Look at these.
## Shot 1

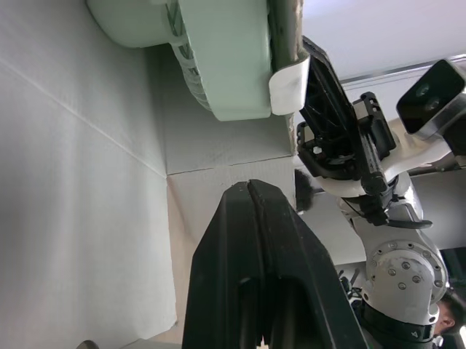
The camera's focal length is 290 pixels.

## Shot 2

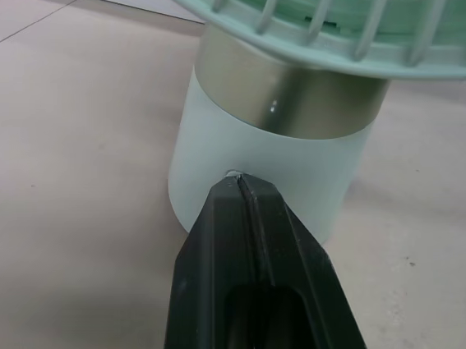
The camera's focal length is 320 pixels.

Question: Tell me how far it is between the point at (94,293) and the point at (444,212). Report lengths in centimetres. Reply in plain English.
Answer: The real-world distance between the point at (94,293) and the point at (444,212) is approximately 16.3 cm.

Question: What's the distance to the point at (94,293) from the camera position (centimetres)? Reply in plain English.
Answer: From where the picture was taken, the point at (94,293) is about 11.2 cm away.

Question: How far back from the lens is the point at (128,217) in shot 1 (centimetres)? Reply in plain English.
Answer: Relative to the camera, the point at (128,217) in shot 1 sits at a depth of 13.5 cm.

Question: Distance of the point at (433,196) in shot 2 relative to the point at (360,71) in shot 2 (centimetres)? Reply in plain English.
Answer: Measured in 3D, the distance from the point at (360,71) in shot 2 to the point at (433,196) in shot 2 is 13.4 cm.

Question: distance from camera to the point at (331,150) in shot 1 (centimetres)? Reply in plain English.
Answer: Seen from the camera, the point at (331,150) in shot 1 lies at a depth of 20.3 cm.

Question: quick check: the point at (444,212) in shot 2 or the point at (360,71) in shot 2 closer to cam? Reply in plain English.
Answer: Comparing how far the point at (444,212) in shot 2 and the point at (360,71) in shot 2 are from the camera, the nearer is the point at (360,71) in shot 2.

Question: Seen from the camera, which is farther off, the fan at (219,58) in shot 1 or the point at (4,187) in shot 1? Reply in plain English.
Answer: Of the fan at (219,58) in shot 1 and the point at (4,187) in shot 1, the one sitting further away is the fan at (219,58) in shot 1.

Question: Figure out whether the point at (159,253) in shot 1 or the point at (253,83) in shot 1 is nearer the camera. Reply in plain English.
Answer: Between the point at (253,83) in shot 1 and the point at (159,253) in shot 1, the one closer to the camera is the point at (253,83) in shot 1.

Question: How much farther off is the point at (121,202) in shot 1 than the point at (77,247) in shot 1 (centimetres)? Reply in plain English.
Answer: The point at (121,202) in shot 1 is more remote from the camera than the point at (77,247) in shot 1 by 3.2 cm.

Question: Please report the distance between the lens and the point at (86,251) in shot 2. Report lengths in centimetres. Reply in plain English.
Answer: Looking through the camera, the point at (86,251) in shot 2 is about 12.2 cm away.

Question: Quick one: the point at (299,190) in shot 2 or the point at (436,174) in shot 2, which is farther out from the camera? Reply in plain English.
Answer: Between the point at (436,174) in shot 2 and the point at (299,190) in shot 2, the one lying at greater depth is the point at (436,174) in shot 2.

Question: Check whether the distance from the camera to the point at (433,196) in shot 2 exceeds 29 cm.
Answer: Nope.

